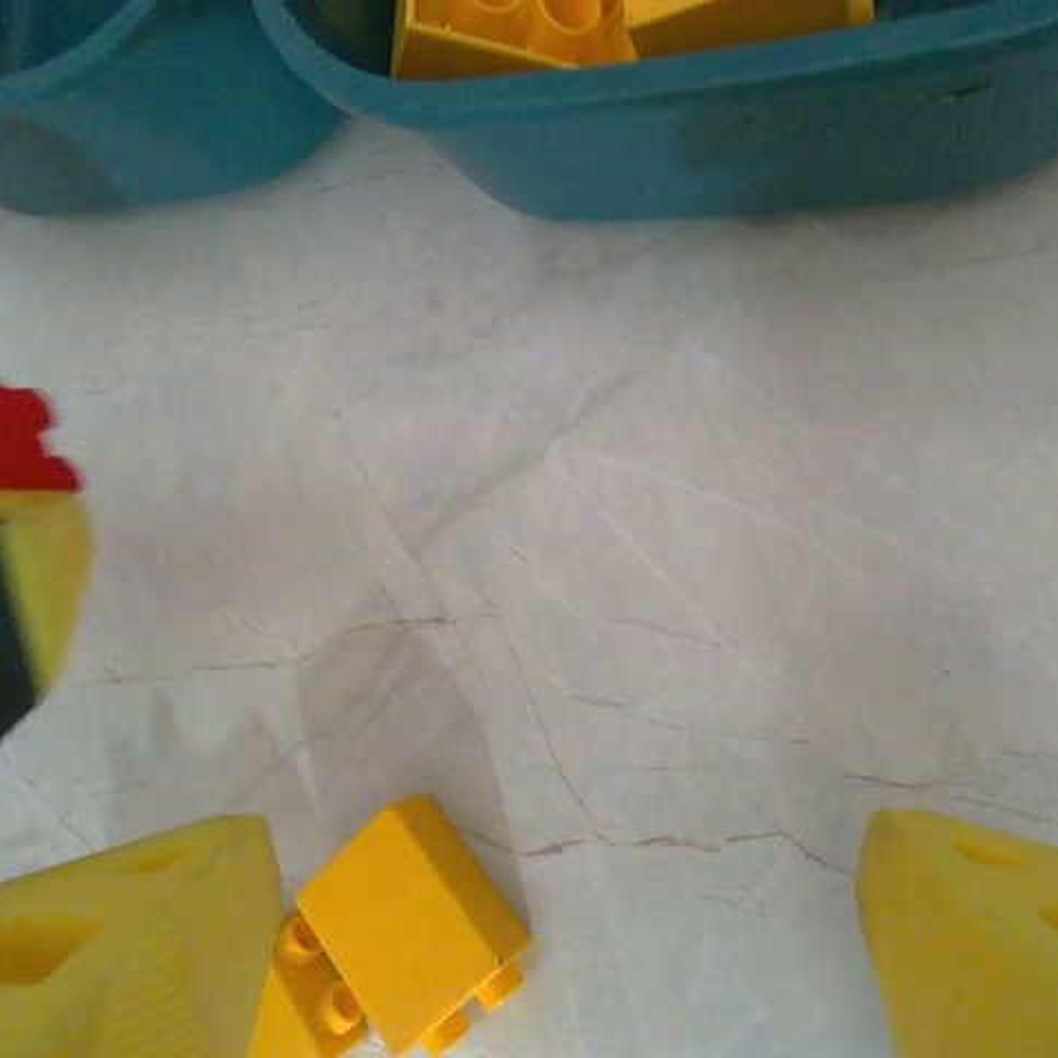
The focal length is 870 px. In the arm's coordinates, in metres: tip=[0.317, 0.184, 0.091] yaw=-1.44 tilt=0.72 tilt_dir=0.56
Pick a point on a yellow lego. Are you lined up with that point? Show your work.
Yellow lego: pixel (408, 909)
Going straight down, the gripper lands at: (707, 783)
Gap right in the picture ~ -0.057 m
Gap up in the picture ~ -0.024 m
Picture right, in the arm's axes = (cos(yaw), sin(yaw)) = (cos(-1.44), sin(-1.44)) = (0.130, -0.991)
Picture up, in the arm's axes = (-sin(yaw), cos(yaw)) = (0.991, 0.130)
Move = gap right * picture right + gap up * picture up = -0.057 * (0.130, -0.991) + (-0.024) * (0.991, 0.130) = (-0.031, 0.053) m
New position = tip + move = (0.317, 0.184) + (-0.031, 0.053) = (0.286, 0.237) m
Distance to move = sqrt((-0.031)**2 + 0.053**2) = 0.061 m
Lined up (within 0.02 m)? 0.061 >= 0.02, so no
